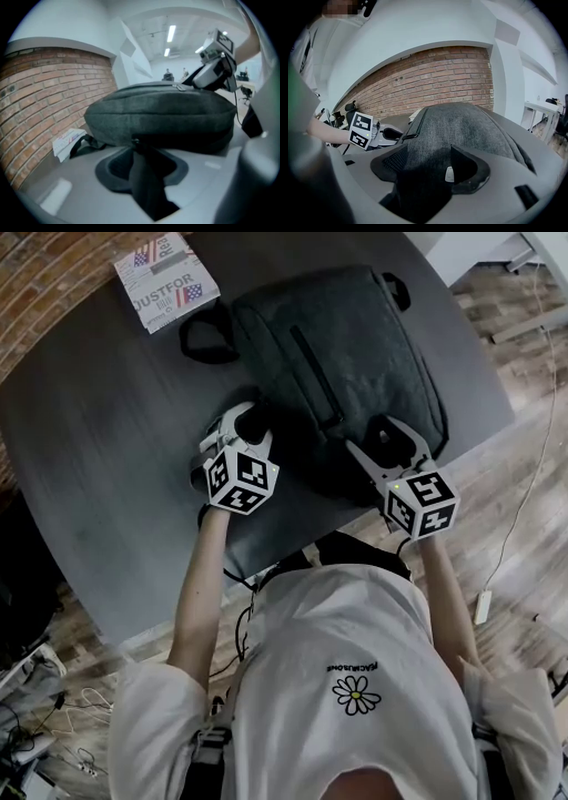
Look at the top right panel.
Which one's further back, the spot at column 479, row 96 or the spot at column 384, row 135?
Answer: The spot at column 479, row 96
Say the depth of the spot at column 476, row 65. Round it.
Answer: Roughly 0.53 m
Please tell me whether the spot at column 453, row 75 or the spot at column 390, row 97 is farther from the camera.
Answer: The spot at column 390, row 97
Of the spot at column 445, row 69 and the spot at column 374, row 122, which one is farther from the camera?
Answer: The spot at column 445, row 69
